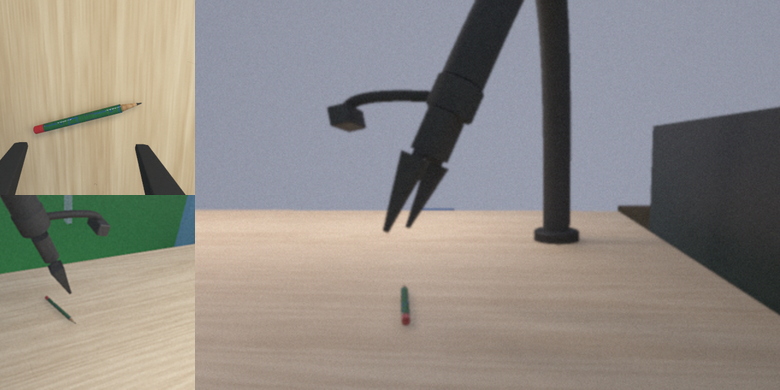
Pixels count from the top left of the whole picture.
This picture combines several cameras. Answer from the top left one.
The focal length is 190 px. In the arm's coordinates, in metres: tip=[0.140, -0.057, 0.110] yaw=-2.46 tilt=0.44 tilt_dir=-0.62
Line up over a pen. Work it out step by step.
Pen: at (83, 118)
Going straight down, the gripper lands at: (92, 109)
Offset right in the image: about -0.009 m
Offset up in the image: about -0.008 m
Image right, in the arm's axes = (cos(yaw), sin(yaw)) = (cos(-2.46), sin(-2.46)) = (-0.777, -0.630)
Image up, in the arm's axes = (-sin(yaw), cos(yaw)) = (0.630, -0.777)
Move = offset right * image right + offset up * image up = -0.009 * (-0.777, -0.630) + (-0.008) * (0.630, -0.777) = (0.002, 0.012) m
New position = tip + move = (0.140, -0.057) + (0.002, 0.012) = (0.142, -0.045) m
Length of the move = sqrt(0.002^2 + 0.012^2) = 0.012 m
Lined up to begin with (within 0.02 m)? 0.012 < 0.02, so yes
